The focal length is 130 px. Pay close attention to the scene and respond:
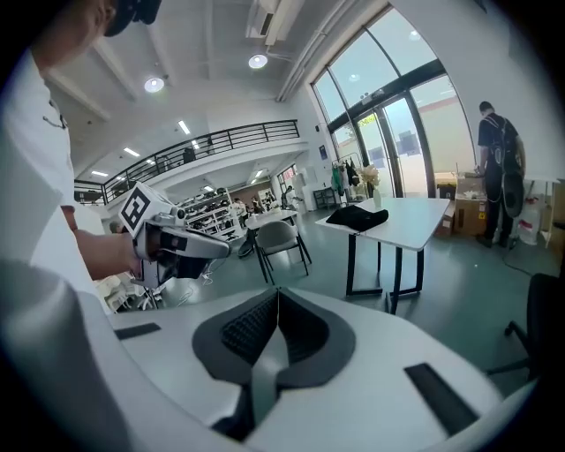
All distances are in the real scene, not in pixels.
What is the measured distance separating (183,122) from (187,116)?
0.251 metres

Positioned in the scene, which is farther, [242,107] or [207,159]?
[242,107]

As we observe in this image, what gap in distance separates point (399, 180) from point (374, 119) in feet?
5.227

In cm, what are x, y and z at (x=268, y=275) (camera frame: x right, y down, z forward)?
(-16.3, 77.3, 180.3)

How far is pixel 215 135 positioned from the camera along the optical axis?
148.51 inches

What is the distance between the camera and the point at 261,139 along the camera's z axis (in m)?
4.257

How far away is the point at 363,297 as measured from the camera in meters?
0.988

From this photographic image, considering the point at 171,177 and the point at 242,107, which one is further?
the point at 242,107

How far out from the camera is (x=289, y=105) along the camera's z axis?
4491mm

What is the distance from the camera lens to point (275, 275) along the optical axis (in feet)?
5.836

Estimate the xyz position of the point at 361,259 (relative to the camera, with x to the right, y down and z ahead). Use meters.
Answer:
(1.015, 0.475, 1.488)

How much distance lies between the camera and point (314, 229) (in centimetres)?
312.1

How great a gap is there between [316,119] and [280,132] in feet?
4.652

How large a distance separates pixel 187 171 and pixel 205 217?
1.505 meters

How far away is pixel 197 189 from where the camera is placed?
16.382ft

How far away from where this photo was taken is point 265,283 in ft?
5.436

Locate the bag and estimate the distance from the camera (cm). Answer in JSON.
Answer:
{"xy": [358, 215], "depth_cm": 67.6}

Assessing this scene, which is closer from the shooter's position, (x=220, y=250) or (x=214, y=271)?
(x=220, y=250)
